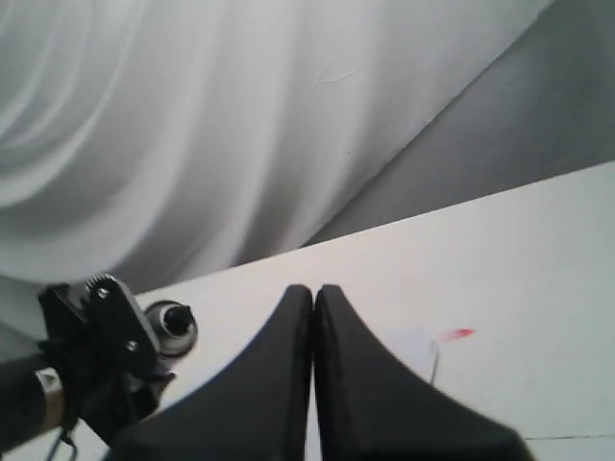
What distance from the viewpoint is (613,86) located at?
794 millimetres

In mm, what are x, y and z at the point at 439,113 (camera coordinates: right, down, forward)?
(253, -183, 904)

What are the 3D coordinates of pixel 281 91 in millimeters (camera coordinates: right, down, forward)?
(-51, -236, 947)

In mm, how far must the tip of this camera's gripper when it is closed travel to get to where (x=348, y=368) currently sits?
44

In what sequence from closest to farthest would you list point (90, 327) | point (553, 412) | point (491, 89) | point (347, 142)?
point (553, 412), point (90, 327), point (491, 89), point (347, 142)

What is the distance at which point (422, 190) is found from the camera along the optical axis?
995mm

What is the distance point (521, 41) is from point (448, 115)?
0.170 meters

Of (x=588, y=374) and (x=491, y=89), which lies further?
(x=491, y=89)

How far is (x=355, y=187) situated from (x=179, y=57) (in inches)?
17.34

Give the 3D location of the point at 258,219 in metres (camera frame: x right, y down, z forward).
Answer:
(-0.113, 0.023, 1.117)

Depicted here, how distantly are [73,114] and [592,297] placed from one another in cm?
97.7

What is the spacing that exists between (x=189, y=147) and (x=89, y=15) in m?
0.303

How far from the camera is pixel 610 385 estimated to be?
0.329m

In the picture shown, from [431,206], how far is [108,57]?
71.1 cm

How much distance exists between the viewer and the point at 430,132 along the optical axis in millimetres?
926

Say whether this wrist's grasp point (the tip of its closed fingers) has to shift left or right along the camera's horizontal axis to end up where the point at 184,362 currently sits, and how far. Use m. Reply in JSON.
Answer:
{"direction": "left", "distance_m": 0.170}

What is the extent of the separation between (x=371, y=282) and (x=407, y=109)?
0.438m

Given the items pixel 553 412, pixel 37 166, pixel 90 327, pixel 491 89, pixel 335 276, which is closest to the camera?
pixel 553 412

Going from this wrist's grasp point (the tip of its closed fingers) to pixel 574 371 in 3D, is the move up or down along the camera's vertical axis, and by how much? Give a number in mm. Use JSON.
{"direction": "down", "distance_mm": 86}

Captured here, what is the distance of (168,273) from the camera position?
4.080 ft

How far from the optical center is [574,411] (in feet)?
1.066

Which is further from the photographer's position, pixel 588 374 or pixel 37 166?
pixel 37 166

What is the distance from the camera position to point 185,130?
3.254 ft

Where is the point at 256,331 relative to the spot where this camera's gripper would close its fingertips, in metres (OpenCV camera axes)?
(-0.070, 0.132, 0.522)

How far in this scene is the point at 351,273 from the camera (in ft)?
2.157

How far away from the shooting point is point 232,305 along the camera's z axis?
75.2 cm
